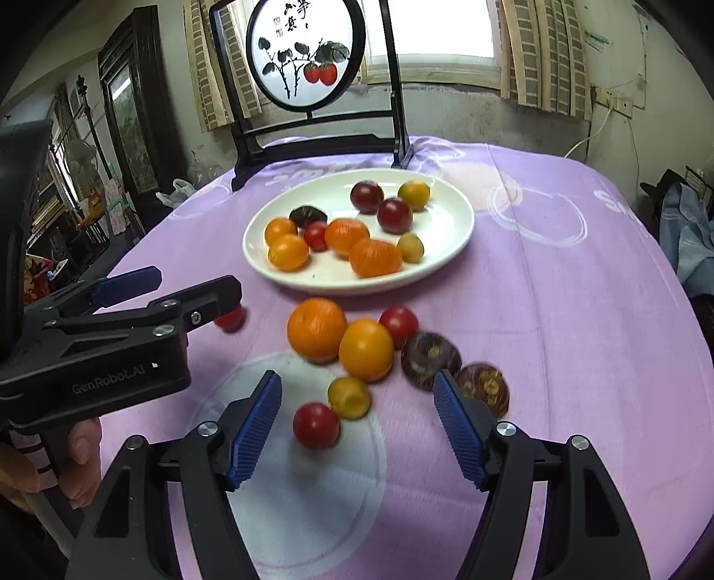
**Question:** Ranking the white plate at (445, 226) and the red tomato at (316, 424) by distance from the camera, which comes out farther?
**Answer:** Looks like the white plate.

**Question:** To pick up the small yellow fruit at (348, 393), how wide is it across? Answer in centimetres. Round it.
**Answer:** 3 cm

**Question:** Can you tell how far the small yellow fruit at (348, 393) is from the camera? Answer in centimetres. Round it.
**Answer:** 16 cm, roughly.

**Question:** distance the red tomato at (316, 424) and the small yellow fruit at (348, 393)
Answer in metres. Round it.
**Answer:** I get 0.03 m.

